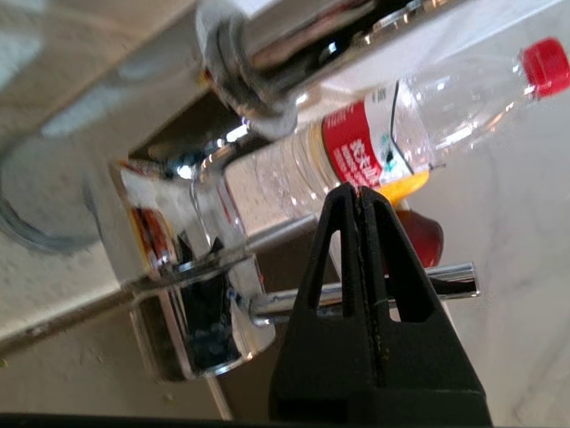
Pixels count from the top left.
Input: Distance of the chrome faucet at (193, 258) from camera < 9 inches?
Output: Yes.
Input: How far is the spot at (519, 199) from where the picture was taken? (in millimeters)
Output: 411 millimeters.
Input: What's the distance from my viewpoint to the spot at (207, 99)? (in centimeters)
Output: 11.3 centimeters.
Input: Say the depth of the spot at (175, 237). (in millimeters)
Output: 132 millimeters.
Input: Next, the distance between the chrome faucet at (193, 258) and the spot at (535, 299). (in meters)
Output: 0.430 meters.
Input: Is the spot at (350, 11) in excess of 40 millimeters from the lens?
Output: Yes.
